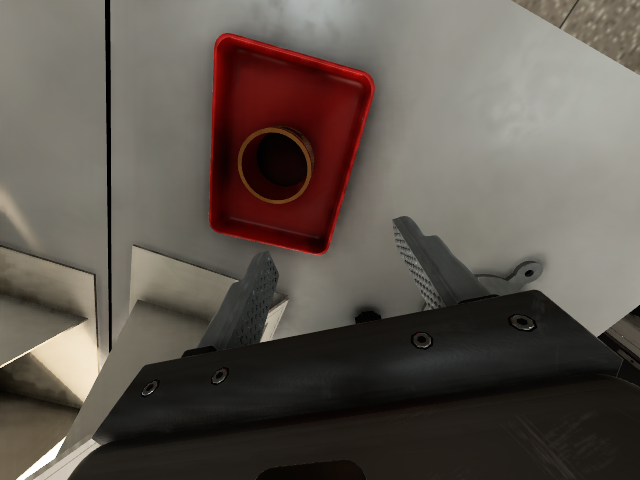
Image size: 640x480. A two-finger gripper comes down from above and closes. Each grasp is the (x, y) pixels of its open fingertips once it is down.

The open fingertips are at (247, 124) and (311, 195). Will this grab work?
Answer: Yes

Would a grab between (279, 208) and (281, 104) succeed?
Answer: Yes

